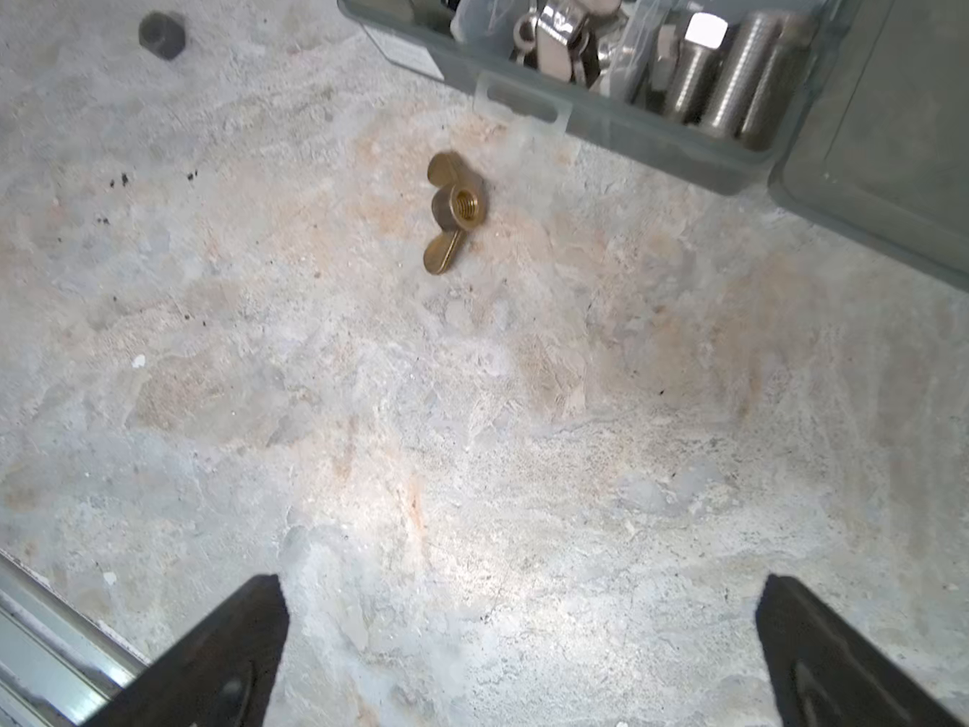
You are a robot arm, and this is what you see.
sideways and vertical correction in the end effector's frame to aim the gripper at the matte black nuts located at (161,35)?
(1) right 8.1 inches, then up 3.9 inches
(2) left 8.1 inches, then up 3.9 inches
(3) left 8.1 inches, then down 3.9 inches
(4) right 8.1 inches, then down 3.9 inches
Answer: 2
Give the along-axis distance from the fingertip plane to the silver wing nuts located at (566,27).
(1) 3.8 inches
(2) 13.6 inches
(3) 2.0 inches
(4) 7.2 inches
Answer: 4
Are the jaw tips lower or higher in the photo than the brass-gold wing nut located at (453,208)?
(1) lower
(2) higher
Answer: 1
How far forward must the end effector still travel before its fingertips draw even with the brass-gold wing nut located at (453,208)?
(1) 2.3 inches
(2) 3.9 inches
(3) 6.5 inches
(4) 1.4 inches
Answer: 3
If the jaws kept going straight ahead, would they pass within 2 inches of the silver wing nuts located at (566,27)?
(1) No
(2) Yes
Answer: 1
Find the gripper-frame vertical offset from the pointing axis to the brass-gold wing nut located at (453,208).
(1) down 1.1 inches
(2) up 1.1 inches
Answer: 2
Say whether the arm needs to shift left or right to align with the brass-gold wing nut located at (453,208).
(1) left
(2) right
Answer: 1
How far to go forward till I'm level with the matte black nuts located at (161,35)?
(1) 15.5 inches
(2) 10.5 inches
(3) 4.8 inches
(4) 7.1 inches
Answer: 2
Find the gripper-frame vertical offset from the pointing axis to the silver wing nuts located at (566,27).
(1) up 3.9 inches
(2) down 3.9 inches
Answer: 1
